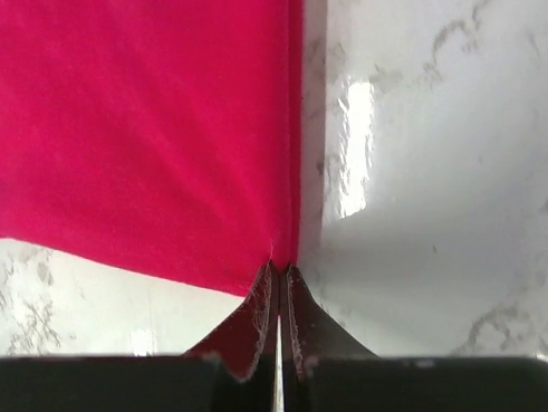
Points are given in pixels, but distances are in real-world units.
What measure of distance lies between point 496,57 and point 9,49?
182 millimetres

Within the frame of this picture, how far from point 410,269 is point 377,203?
2.2 cm

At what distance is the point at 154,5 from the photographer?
0.464ft

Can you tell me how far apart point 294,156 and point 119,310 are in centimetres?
12.7

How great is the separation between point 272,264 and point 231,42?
0.071m

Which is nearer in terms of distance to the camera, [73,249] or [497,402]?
[497,402]

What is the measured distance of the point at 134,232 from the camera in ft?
0.580

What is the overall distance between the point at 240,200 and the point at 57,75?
0.300 feet

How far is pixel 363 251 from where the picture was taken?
13.6cm

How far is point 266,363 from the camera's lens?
0.072 metres

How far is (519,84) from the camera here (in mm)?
103

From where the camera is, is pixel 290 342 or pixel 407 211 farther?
pixel 407 211

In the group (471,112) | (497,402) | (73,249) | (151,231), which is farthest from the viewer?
(73,249)

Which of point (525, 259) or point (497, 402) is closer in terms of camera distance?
point (497, 402)

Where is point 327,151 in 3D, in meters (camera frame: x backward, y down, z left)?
(-0.133, -0.017, -0.016)

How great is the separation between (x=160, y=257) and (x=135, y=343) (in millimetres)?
62

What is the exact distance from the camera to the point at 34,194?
0.646 feet

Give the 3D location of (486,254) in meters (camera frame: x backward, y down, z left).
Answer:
(-0.117, 0.013, -0.058)

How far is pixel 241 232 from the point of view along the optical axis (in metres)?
0.153

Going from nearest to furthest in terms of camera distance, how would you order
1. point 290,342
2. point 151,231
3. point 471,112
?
1. point 290,342
2. point 471,112
3. point 151,231

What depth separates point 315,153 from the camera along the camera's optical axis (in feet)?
0.446

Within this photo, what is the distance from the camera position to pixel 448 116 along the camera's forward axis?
0.371ft

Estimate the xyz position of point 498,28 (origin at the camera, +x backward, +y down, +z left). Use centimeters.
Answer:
(-10.2, -4.2, -5.4)
